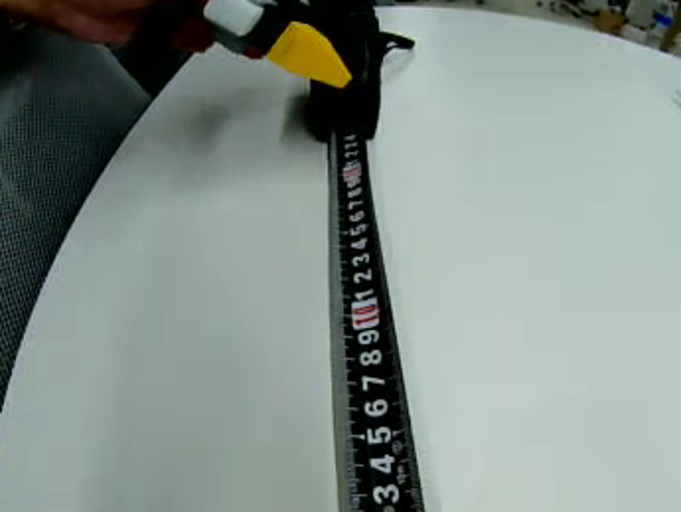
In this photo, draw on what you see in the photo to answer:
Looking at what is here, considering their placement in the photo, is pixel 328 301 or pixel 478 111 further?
pixel 478 111

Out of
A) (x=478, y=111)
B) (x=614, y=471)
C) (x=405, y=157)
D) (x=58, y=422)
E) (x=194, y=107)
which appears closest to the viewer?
(x=614, y=471)

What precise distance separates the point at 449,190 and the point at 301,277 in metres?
0.10

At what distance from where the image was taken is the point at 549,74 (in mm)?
358

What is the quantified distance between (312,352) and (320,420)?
0.03 meters

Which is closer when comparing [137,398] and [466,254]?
[137,398]

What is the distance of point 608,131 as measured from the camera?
28.3 cm

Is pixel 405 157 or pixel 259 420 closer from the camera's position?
pixel 259 420

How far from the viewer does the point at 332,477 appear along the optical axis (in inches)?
5.11

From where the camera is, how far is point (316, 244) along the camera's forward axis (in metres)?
0.21

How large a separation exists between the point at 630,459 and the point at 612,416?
0.065 ft

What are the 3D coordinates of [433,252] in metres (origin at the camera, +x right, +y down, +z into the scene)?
(0.044, -0.002, 0.196)

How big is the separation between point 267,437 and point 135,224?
0.16 metres

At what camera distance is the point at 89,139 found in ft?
1.04

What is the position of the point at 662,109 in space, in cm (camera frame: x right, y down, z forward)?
(32.5, -17.9, 33.1)

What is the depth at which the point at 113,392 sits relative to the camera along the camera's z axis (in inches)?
6.29

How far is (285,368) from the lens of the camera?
16.1 cm

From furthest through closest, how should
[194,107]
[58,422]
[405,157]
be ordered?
[194,107], [405,157], [58,422]

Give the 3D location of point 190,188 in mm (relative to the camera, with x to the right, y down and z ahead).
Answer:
(-94, -45, 251)

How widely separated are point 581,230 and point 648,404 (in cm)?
10.4

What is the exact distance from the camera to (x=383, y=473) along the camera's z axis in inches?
4.68

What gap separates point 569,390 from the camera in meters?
0.14

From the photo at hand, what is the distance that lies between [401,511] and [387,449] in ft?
0.08
